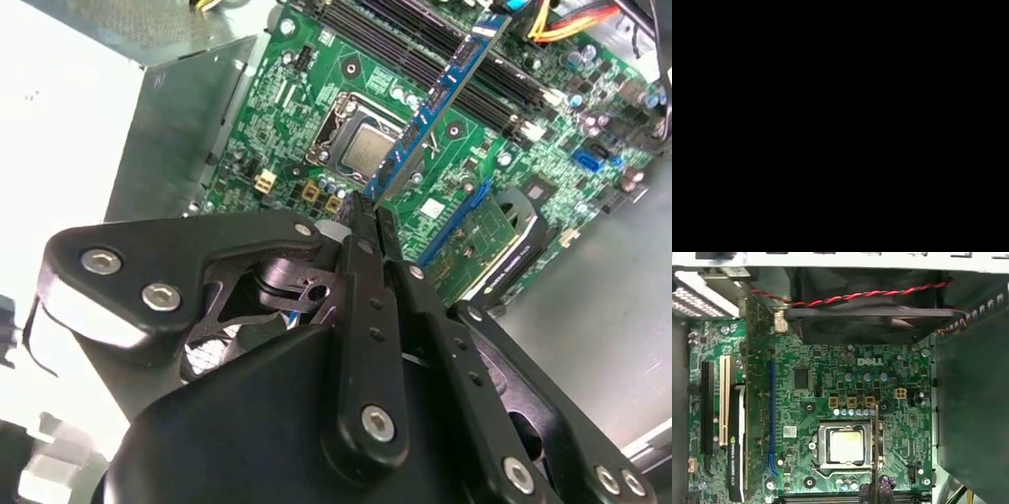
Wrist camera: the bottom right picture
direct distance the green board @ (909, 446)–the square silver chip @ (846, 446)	6.5 centimetres
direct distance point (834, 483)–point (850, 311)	19.7 centimetres
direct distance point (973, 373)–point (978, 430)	4.4 centimetres
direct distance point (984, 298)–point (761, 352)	18.3 centimetres
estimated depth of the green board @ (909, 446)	28.6 centimetres
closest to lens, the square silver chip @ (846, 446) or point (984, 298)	point (984, 298)
